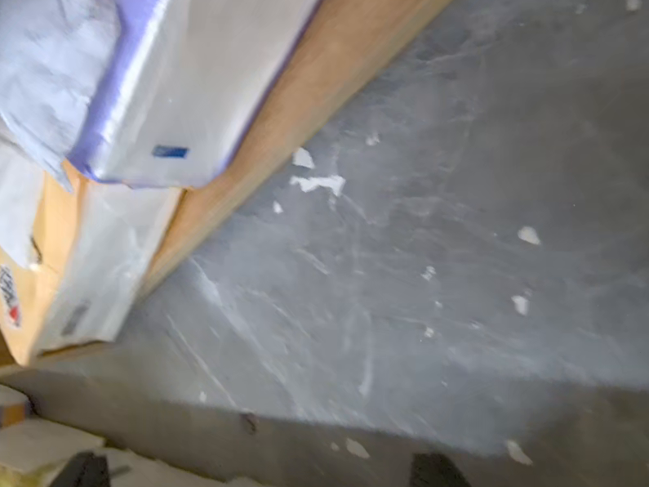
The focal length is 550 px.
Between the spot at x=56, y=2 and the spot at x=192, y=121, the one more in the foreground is the spot at x=56, y=2.
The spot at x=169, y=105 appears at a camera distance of 0.147 metres.
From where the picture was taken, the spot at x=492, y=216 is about 0.165 metres away.
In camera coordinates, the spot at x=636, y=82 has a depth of 0.143 metres.
